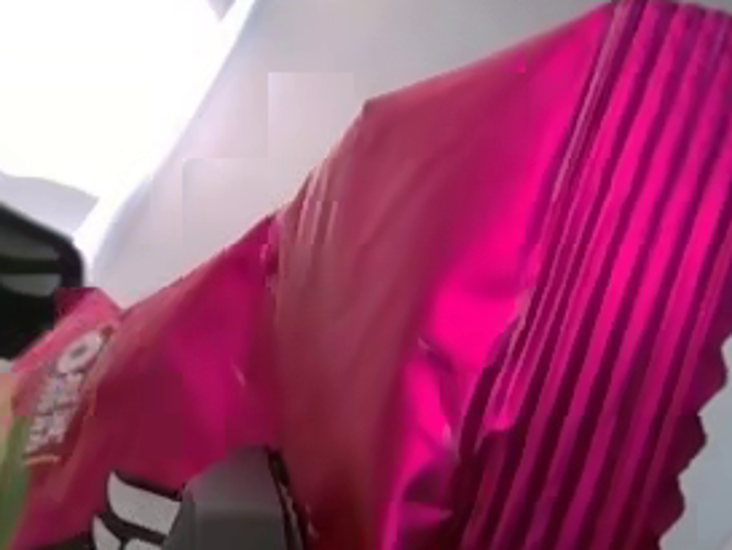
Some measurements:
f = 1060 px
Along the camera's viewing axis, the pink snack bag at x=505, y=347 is 0.073 metres out.
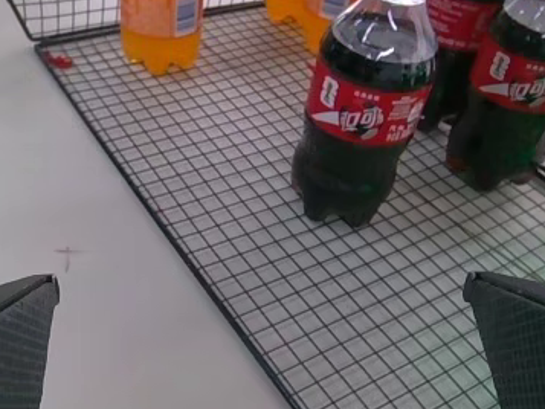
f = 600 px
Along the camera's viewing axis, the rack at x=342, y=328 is 0.317 metres out.
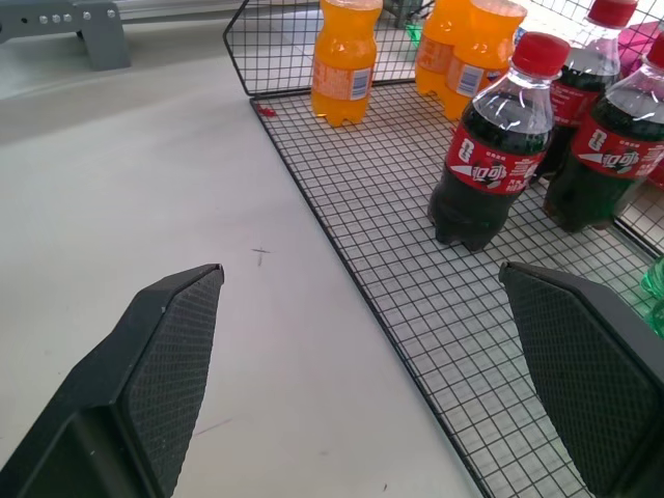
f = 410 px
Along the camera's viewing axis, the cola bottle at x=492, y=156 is 0.276 metres out.
